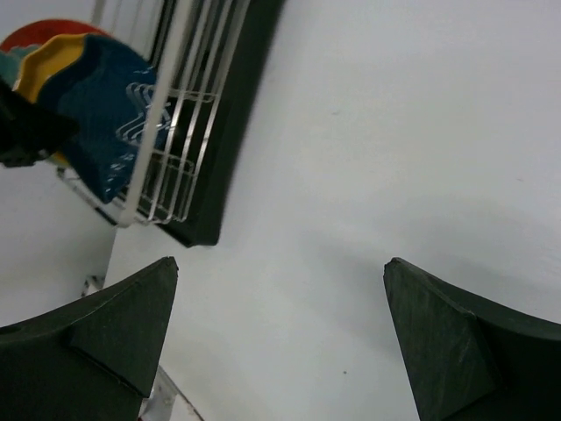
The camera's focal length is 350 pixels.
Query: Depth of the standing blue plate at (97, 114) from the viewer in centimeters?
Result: 45.4 centimeters.
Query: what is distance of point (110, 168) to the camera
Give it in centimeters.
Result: 46.9 centimeters.
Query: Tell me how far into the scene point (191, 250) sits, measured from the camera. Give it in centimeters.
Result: 52.9 centimeters.
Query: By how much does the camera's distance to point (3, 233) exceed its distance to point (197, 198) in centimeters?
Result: 23.1 centimeters.
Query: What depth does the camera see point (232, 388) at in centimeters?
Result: 43.0 centimeters.
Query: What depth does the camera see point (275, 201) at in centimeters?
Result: 42.2 centimeters.
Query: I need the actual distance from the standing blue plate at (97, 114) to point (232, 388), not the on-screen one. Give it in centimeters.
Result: 39.6 centimeters.
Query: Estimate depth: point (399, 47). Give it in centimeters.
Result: 33.8 centimeters.
